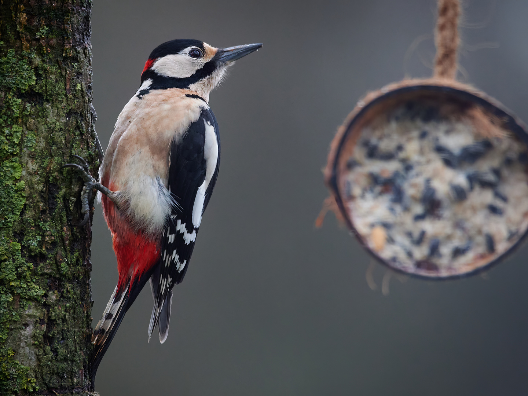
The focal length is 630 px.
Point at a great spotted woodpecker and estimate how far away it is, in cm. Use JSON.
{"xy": [160, 177], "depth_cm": 35.7}
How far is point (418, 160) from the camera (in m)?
0.463
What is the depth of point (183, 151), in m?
0.360
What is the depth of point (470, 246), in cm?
45.1
